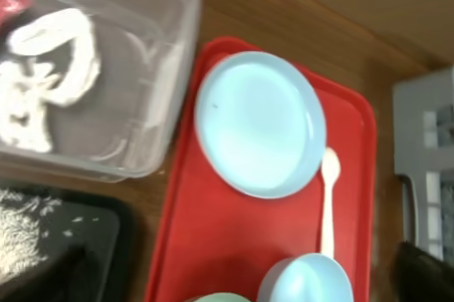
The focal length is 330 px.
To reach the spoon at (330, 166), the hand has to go right.
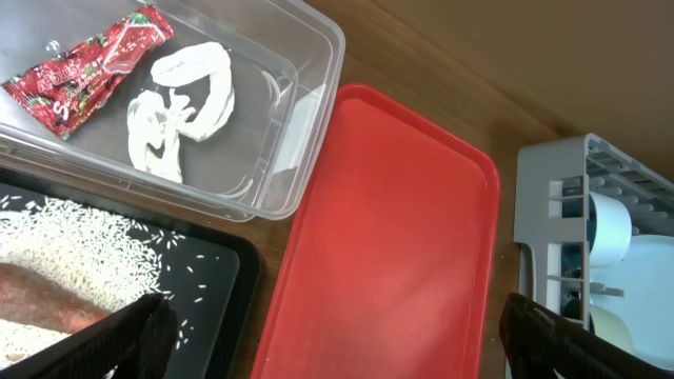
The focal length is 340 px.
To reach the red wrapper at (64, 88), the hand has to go left.
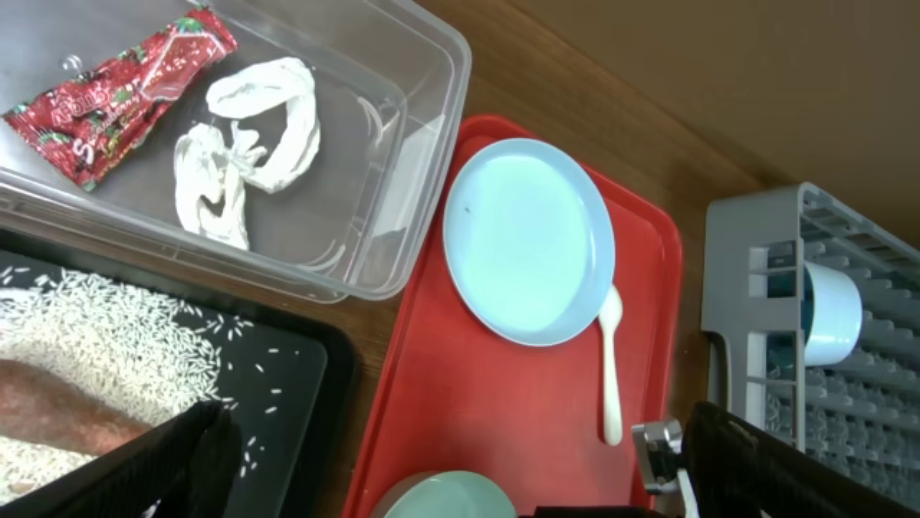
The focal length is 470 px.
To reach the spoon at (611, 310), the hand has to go right.
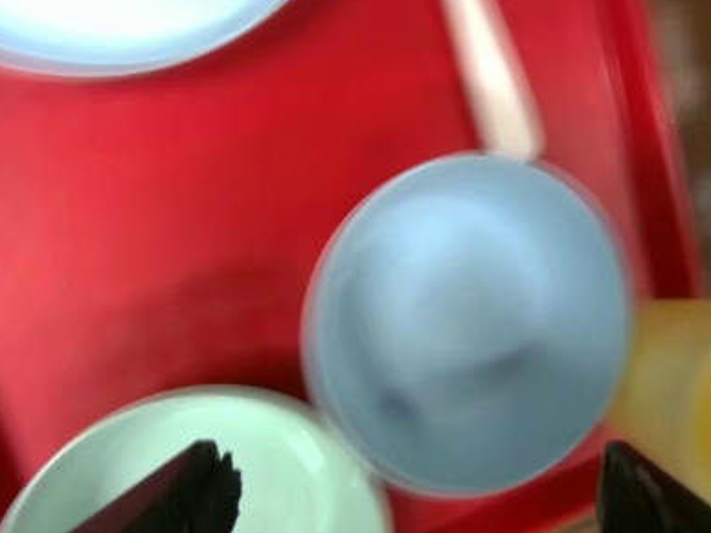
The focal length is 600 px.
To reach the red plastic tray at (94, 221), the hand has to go left.
